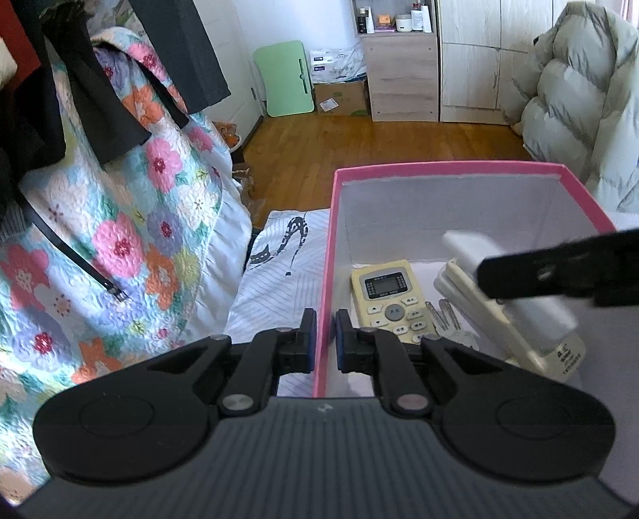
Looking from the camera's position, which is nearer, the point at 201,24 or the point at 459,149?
the point at 201,24

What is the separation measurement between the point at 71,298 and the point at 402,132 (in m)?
1.845

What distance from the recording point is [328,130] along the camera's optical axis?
189.7 cm

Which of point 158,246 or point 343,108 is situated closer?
point 158,246

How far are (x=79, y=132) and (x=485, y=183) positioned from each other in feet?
2.648

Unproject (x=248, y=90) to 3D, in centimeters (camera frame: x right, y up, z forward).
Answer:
(-54.8, 117.1, 196.5)

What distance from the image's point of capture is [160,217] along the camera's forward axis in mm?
806

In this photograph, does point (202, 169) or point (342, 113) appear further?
point (342, 113)

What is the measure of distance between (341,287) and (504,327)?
0.414 feet

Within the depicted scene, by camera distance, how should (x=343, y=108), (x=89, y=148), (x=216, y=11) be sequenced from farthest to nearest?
(x=343, y=108) → (x=216, y=11) → (x=89, y=148)

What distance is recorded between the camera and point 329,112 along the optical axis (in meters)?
2.014

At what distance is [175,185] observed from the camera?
85.7 centimetres

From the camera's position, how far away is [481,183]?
210mm

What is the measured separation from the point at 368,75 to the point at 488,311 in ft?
6.021

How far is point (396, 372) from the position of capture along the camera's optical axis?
0.236ft

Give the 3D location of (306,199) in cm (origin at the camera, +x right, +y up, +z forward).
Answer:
(-7.5, 23.4, 143.9)

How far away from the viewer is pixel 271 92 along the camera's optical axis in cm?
211.0

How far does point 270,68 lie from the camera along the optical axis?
1.956 metres

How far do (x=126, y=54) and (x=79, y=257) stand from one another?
1.900 feet

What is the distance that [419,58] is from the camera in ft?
4.817

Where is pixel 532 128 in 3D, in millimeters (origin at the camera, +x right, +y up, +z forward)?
(691, 388, 736)

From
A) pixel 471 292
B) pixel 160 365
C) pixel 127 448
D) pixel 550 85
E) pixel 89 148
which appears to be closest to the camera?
pixel 127 448

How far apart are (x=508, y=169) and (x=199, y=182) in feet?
2.993
